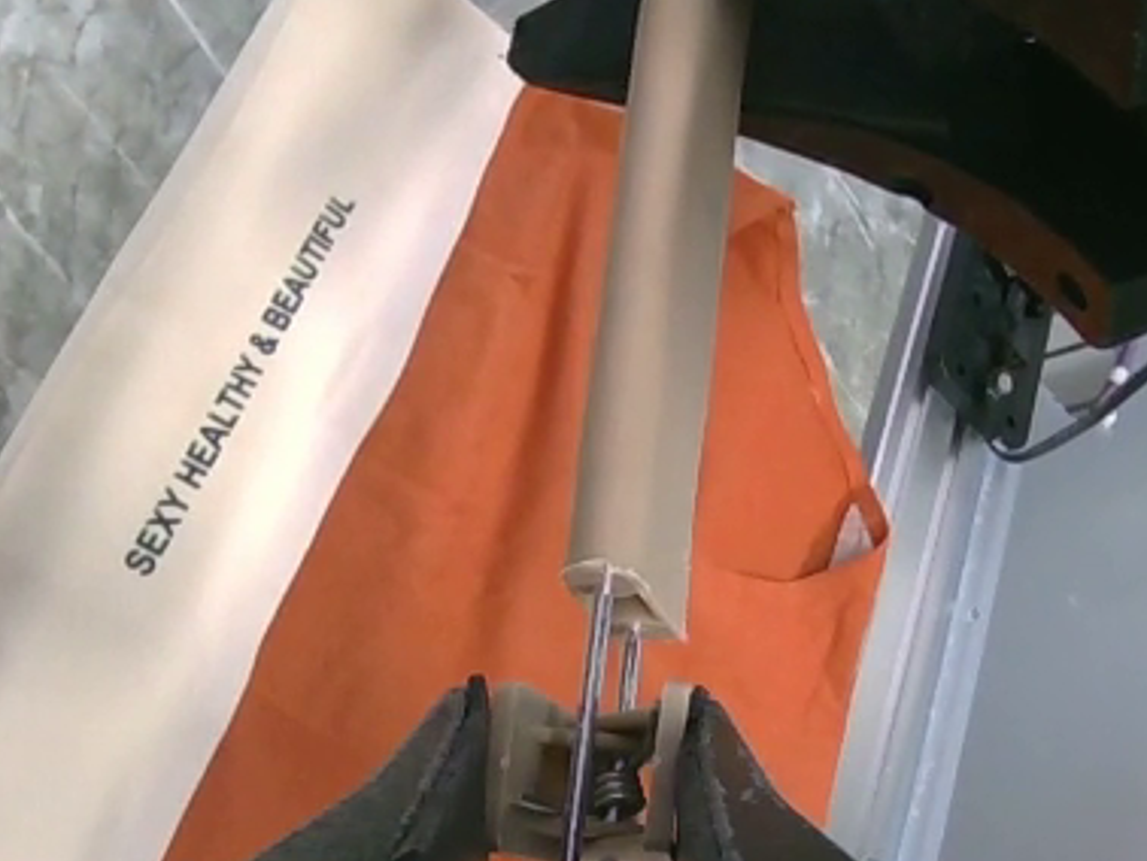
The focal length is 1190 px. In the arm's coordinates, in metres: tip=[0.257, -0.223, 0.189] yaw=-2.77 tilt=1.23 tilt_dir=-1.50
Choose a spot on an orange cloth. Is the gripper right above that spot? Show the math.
Orange cloth: pixel (423, 589)
Going straight down, the gripper lands at: (592, 721)
Offset right in the image ≈ 0.069 m (measured in the arm's xy plane; from this camera angle, the point appears left of the landing spot)
Offset up in the image ≈ 0.059 m
Image right, in the arm's axes = (cos(yaw), sin(yaw)) = (cos(-2.77), sin(-2.77)) = (-0.932, -0.363)
Image up, in the arm's axes = (-sin(yaw), cos(yaw)) = (0.363, -0.932)
Move = offset right × image right + offset up × image up = 0.069 × (-0.932, -0.363) + 0.059 × (0.363, -0.932) = (-0.043, -0.080) m
Goal = tip + move = (0.257, -0.223) + (-0.043, -0.080) = (0.214, -0.303) m
Distance to move = √((-0.043)² + (-0.080)²) = 0.091 m
Lined up (within 0.02 m)? 0.091 ≥ 0.02, so no
